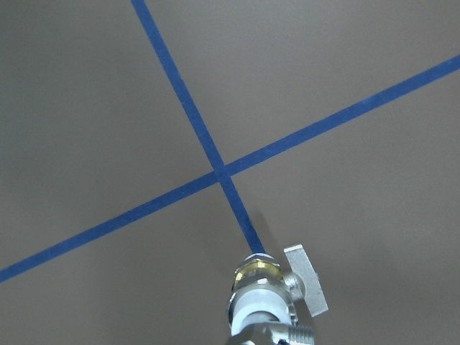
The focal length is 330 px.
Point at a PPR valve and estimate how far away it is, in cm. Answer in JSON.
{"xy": [266, 292], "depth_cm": 19.5}
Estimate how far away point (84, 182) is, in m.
0.28
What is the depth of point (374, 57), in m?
0.26
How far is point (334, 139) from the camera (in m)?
0.26
